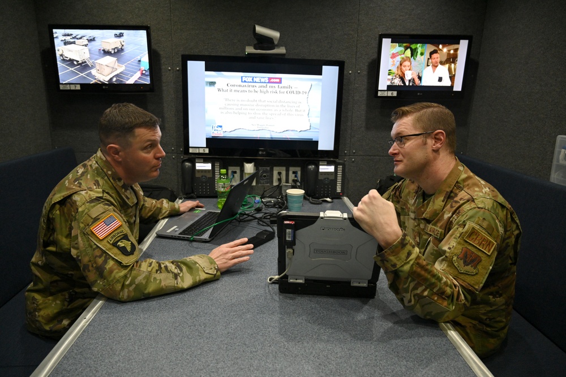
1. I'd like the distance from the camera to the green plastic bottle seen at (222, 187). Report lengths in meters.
approx. 1.867 m
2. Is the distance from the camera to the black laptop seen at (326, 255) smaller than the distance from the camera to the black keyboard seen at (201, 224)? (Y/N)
Y
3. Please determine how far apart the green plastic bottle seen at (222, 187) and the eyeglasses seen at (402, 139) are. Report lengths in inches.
approx. 33.8 in
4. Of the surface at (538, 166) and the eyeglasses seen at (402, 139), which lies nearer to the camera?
the eyeglasses seen at (402, 139)
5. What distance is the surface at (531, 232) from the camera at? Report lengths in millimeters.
approx. 1355 mm
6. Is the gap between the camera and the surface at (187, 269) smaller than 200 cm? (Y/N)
Y
